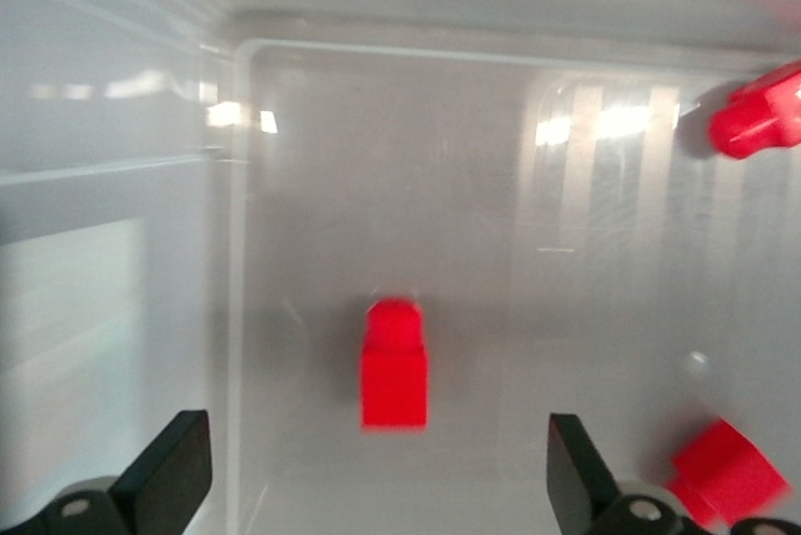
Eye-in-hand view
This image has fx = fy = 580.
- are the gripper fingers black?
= Yes, they're black
- How far does the TCP still need to travel forward to reach the level of the red block @ (396, 365)? Answer in meters. Digits only.
= 0.099
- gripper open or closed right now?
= It's open
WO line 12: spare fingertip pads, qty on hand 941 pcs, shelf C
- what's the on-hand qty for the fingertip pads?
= There are 941 pcs of the fingertip pads on hand.
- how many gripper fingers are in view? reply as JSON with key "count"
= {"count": 2}
